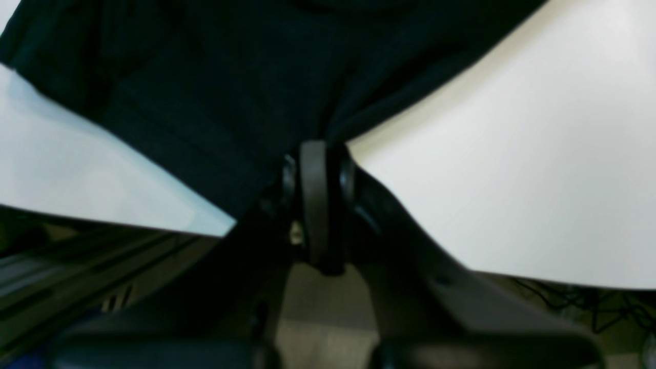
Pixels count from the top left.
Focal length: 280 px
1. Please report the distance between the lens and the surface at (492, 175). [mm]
Approximately 113 mm
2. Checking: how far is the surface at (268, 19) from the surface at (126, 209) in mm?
Approximately 93 mm
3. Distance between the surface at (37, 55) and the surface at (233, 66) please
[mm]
Approximately 68 mm
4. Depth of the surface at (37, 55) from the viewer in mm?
Approximately 96 mm
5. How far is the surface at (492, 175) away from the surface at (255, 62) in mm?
Approximately 101 mm
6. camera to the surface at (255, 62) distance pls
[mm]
Approximately 101 mm
